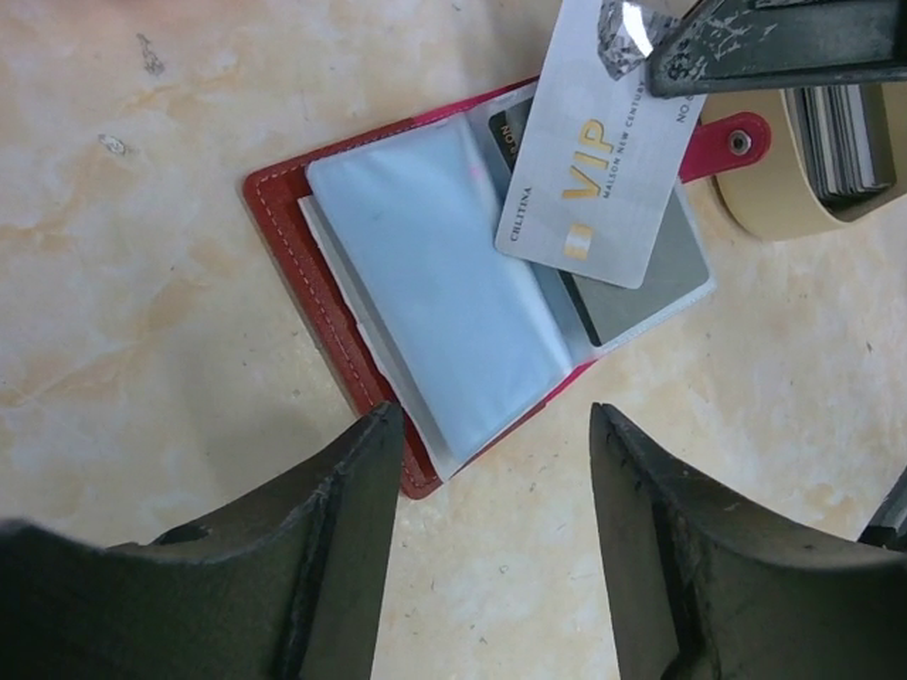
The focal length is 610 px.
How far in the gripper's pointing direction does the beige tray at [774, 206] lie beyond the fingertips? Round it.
5 inches in the pointing direction.
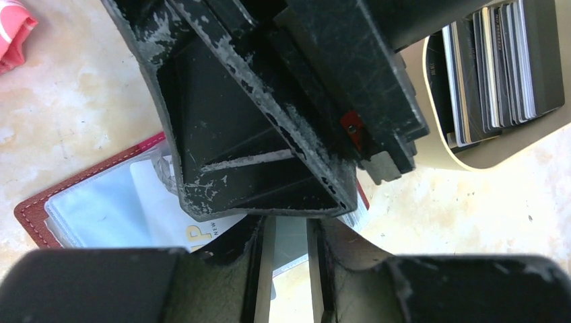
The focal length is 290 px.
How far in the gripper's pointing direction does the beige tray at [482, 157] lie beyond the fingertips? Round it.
2 inches in the pointing direction.
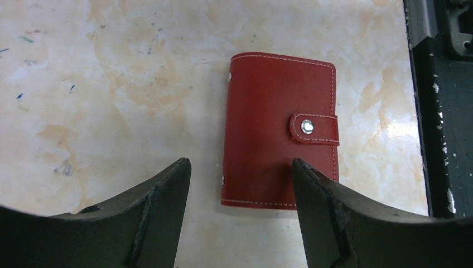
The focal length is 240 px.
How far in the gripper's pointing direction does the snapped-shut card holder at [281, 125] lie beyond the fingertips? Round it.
1 inch in the pointing direction.
